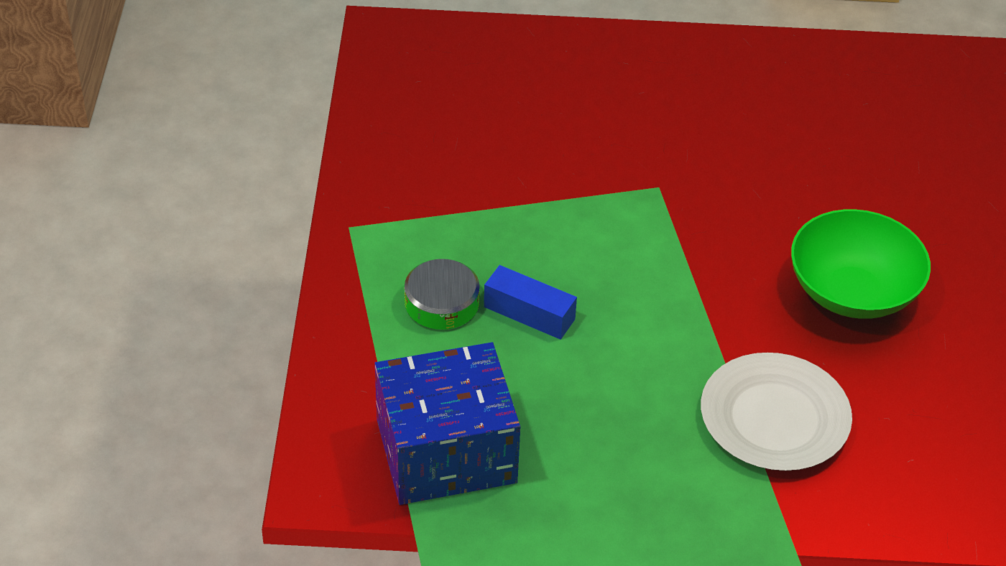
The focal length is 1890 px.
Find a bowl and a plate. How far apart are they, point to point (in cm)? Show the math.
Bowl: at (859, 263), depth ≈ 221.5 cm
Plate: at (776, 411), depth ≈ 206.0 cm
Gap across the image ≈ 20.2 cm
Depth gap = 221.5 − 206.0 = 15.5 cm
Total distance = √(gap across the image² + depth gap²) = √(20.2² + 15.5²) = 25.5 cm
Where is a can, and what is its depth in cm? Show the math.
Location: (442, 294)
Opposite edges: (404, 294), (478, 294)
Span in pixels = 478 − 404 = 74 px
Real span ≈ 8.3 cm
Depth = focal length × real span / span in pixels = 1890 × 8.3 / 74 = 212.0 cm
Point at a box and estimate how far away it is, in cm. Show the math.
Location: (447, 422)
Opposite edges: (435, 352), (461, 493)
Span in pixels = √((461 − 435)² + (493 − 352)²) = 143 px
Real span ≈ 14.9 cm
Depth = focal length × real span / span in pixels = 1890 × 14.9 / 143 = 196.9 cm
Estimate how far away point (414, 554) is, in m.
2.812
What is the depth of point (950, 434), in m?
2.050
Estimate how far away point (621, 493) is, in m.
1.984
